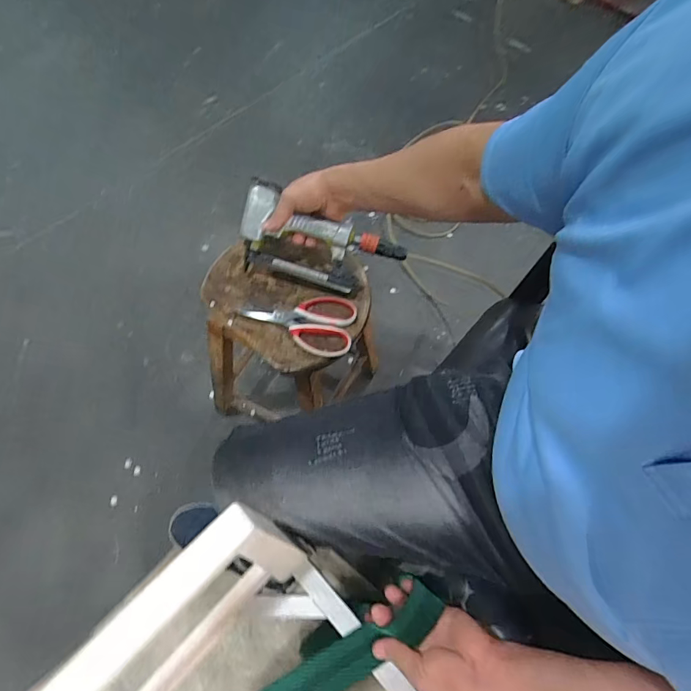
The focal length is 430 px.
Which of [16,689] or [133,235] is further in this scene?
[133,235]

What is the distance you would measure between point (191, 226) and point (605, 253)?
124.3 cm

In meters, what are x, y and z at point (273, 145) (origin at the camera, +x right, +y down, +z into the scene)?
(-0.231, -0.641, 1.392)

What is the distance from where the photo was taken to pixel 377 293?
46.76 inches

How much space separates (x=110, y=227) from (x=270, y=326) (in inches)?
33.25

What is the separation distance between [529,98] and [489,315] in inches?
52.78

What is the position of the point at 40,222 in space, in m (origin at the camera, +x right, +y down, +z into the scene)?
(-0.858, -0.345, 1.221)

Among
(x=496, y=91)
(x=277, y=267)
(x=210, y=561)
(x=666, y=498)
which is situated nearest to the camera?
(x=666, y=498)

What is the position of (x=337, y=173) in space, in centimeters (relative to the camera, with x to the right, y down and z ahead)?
(-1.0, -23.3, 58.9)

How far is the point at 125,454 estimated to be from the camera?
3.277 feet

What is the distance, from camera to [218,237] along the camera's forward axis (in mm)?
1288

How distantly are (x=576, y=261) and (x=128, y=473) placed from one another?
3.345 feet

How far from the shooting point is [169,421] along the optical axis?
3.469 ft

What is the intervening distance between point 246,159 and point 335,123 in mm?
328

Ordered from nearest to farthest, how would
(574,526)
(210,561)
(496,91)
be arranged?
1. (574,526)
2. (210,561)
3. (496,91)

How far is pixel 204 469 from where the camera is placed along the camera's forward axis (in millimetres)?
957

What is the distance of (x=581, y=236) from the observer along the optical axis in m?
0.27

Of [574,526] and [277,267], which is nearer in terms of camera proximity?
[574,526]

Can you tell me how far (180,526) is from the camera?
2.910ft

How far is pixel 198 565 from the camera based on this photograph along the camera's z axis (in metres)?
0.37

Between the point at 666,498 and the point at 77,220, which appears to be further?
the point at 77,220

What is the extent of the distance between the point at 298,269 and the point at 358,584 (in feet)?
2.15

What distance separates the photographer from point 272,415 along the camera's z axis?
966 mm
